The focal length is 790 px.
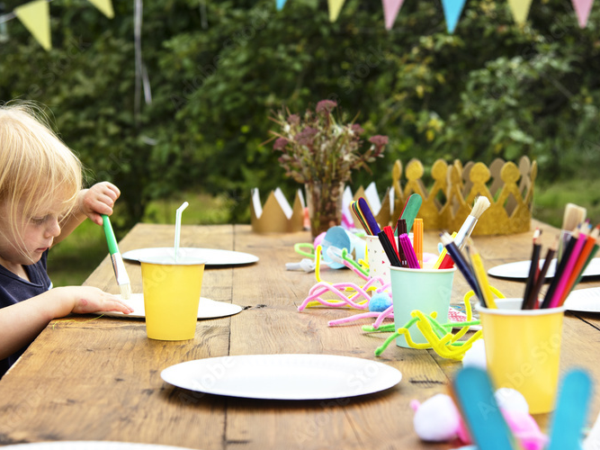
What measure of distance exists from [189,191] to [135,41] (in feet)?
3.58

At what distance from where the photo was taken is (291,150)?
85.6 inches

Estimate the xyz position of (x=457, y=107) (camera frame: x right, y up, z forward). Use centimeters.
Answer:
(94, 70, 476)

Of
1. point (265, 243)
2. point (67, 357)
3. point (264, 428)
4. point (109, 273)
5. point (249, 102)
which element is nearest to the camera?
point (264, 428)

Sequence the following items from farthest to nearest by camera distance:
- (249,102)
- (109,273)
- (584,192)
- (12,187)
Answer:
(584,192) → (249,102) → (109,273) → (12,187)

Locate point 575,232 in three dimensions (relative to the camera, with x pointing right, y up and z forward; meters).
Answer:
(0.27, -0.01, 0.78)

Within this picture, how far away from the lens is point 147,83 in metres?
5.26

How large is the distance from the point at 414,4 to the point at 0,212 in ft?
13.2

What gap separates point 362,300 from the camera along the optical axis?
136 cm

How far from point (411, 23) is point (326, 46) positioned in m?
0.53

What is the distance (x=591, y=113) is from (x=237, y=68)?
6.68 feet

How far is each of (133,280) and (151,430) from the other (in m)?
0.90

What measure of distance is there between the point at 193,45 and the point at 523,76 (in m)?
2.00

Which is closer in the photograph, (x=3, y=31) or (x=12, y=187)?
(x=12, y=187)

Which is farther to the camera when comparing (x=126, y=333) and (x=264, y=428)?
(x=126, y=333)

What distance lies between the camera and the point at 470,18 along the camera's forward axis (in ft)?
14.9

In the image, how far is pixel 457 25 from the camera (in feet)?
15.6

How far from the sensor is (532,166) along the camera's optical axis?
90.4 inches

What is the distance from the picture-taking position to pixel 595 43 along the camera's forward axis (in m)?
4.50

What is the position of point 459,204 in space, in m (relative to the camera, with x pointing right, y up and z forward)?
(0.46, 0.06, 2.30)

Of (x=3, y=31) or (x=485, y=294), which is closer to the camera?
(x=485, y=294)

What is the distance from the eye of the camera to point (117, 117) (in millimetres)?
5379

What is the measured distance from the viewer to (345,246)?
1.77m
